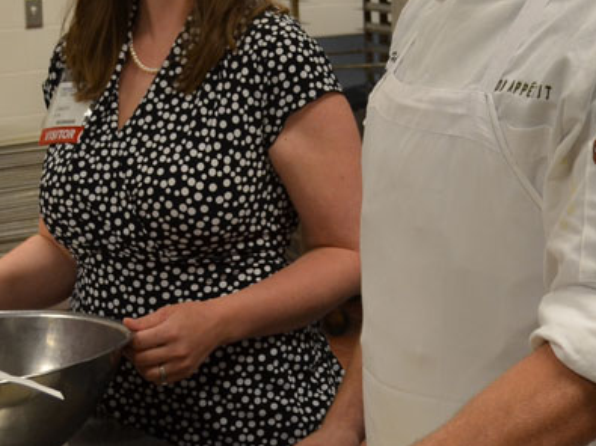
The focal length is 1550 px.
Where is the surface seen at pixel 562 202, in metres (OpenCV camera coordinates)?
(0.27, -0.02, 1.58)

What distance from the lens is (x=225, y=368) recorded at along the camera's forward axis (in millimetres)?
2292

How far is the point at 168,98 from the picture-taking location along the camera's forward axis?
7.82 feet

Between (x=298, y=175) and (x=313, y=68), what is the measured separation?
0.55 ft

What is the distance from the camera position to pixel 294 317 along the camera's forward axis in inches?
90.2

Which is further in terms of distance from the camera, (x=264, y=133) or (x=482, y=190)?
(x=264, y=133)

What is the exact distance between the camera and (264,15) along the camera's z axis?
2431mm

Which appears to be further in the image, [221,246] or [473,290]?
[221,246]

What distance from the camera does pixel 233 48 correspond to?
2.37 m

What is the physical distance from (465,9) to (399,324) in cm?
38

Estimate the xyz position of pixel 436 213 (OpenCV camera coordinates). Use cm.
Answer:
(16, -1, 176)

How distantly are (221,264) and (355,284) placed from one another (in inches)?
8.0

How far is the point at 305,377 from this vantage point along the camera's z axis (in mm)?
2370

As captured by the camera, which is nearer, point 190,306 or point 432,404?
point 432,404

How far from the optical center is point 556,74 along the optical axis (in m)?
1.62

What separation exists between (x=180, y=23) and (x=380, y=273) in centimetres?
77

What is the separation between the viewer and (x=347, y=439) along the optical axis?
2007 mm

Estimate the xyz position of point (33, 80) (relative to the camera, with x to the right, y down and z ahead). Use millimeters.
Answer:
(-927, -500, 5379)

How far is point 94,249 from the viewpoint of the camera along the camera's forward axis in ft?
7.83

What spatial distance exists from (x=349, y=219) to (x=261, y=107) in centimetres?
21

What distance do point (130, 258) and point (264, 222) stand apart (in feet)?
0.70
